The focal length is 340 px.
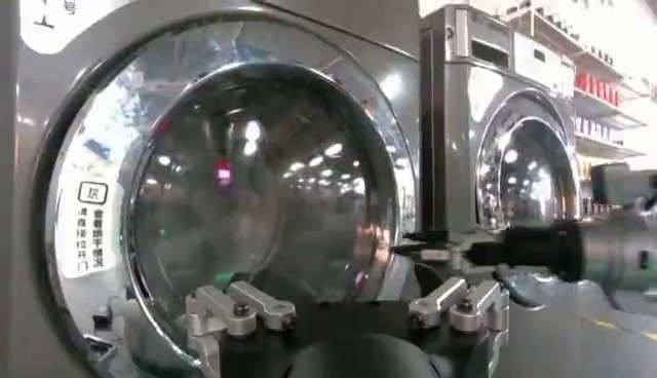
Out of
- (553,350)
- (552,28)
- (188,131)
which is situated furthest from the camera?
(552,28)

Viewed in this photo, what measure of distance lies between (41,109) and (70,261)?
0.521 ft

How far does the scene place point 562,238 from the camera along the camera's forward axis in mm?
331

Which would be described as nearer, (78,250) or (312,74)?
(78,250)

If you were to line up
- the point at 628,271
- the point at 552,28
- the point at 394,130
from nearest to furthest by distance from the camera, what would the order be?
the point at 628,271 < the point at 394,130 < the point at 552,28

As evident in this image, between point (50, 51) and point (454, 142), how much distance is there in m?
0.657

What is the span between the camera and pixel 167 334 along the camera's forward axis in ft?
1.214

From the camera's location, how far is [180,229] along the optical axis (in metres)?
0.436

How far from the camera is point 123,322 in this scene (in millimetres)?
356

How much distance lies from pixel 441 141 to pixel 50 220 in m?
0.645

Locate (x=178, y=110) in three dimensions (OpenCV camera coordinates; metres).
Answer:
(-0.186, -0.102, 0.415)

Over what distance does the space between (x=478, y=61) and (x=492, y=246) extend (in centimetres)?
55.4

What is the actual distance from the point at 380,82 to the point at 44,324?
1.855 ft

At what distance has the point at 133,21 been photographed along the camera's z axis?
38.4cm

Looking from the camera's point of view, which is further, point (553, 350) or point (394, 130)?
point (553, 350)

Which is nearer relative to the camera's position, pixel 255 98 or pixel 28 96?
pixel 28 96

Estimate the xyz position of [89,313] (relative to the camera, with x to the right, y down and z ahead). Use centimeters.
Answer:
(-24.5, 12.3, 34.4)

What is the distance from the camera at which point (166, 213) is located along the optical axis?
0.426 metres

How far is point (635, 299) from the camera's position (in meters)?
0.317

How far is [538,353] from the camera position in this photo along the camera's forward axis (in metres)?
0.888

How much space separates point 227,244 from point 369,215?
24.2cm

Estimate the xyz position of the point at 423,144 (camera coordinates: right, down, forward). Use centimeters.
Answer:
(19.9, -10.4, 71.7)

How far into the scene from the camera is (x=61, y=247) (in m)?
0.335
